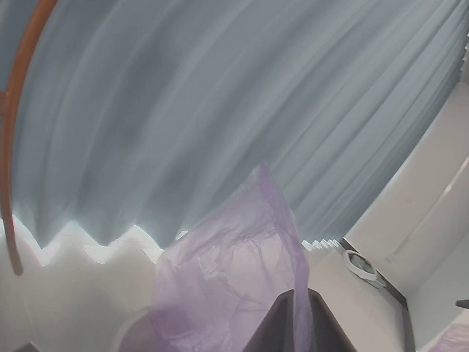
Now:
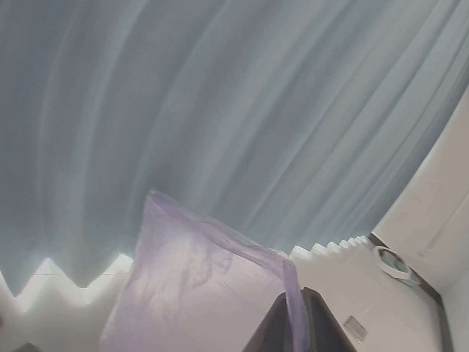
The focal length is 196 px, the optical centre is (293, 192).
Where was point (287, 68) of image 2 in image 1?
[279, 97]
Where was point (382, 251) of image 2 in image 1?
[352, 255]
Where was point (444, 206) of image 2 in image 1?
[410, 217]
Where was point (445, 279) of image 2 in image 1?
[409, 283]
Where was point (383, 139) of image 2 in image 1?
[352, 153]
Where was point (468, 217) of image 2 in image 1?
[432, 227]
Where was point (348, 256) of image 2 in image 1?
[322, 257]
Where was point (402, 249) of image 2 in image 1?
[370, 254]
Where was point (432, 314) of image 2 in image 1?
[396, 313]
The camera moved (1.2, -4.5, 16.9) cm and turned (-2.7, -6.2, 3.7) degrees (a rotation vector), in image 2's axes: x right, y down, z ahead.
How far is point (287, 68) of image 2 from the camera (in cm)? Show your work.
Match in image 1: (279, 97)
Lens distortion: too large to triangulate
Depth by eye ≈ 38.9 cm
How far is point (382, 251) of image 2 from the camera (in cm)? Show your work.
Match in image 1: (352, 255)
Lens distortion: too large to triangulate
Depth by eye ≈ 174.9 cm
